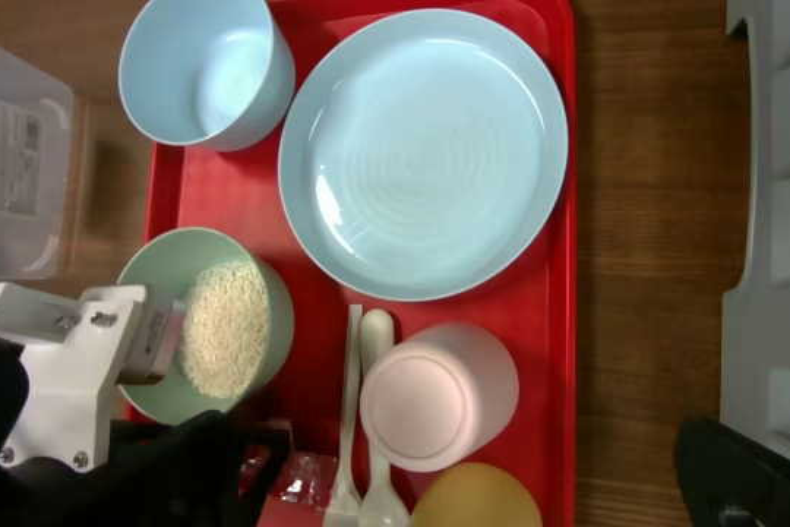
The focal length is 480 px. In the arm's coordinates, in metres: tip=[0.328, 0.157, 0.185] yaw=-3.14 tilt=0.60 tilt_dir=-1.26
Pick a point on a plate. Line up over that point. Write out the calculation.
Plate: at (423, 151)
Where the gripper would land: (522, 365)
Error right in the image ≈ -0.062 m
Error up in the image ≈ 0.136 m
Image right, in the arm's axes = (cos(yaw), sin(yaw)) = (cos(-3.14), sin(-3.14)) = (-1.000, -0.002)
Image up, in the arm's axes = (-sin(yaw), cos(yaw)) = (0.002, -1.000)
Move = error right * image right + error up * image up = -0.062 * (-1.000, -0.002) + 0.136 * (0.002, -1.000) = (0.062, -0.136) m
New position = tip + move = (0.328, 0.157) + (0.062, -0.136) = (0.390, 0.021) m
Distance to move = sqrt(0.062^2 + (-0.136)^2) = 0.149 m
Lined up to begin with (within 0.02 m)? 0.149 >= 0.02, so no
